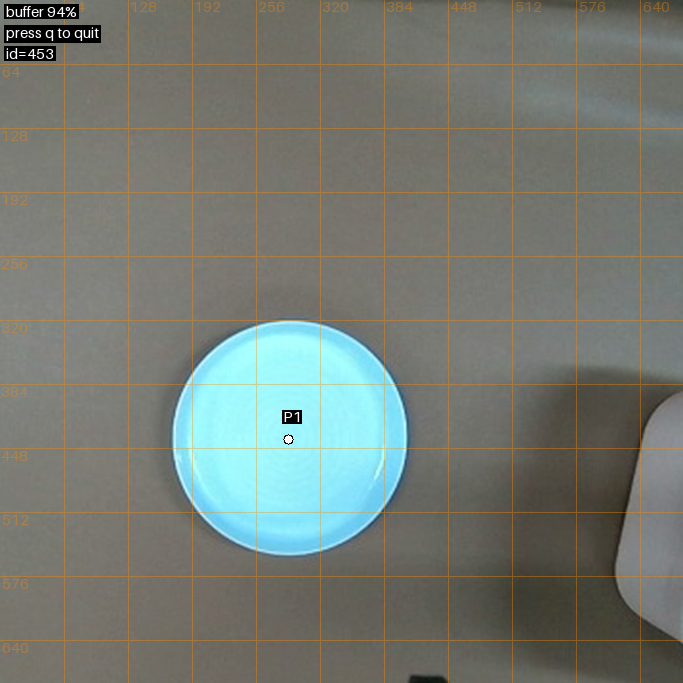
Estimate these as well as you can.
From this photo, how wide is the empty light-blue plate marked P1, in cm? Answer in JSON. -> {"result_cm": 18.7}
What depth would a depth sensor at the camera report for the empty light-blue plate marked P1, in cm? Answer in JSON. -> {"result_cm": 59.8}
